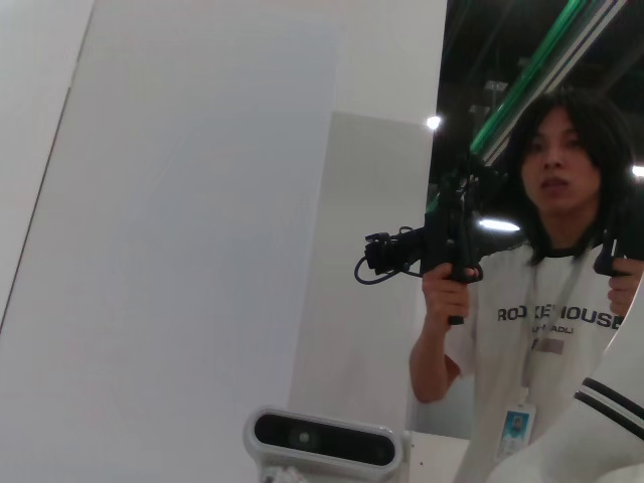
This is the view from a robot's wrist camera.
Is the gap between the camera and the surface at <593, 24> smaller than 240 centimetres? No
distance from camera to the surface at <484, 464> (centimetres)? It's roughly 99.4 centimetres from the lens.
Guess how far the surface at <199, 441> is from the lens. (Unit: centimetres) Somewhere near 81.0 centimetres.
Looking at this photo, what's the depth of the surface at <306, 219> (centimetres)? That's 92.0 centimetres.
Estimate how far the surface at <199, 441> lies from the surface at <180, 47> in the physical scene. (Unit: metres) ~0.585 metres
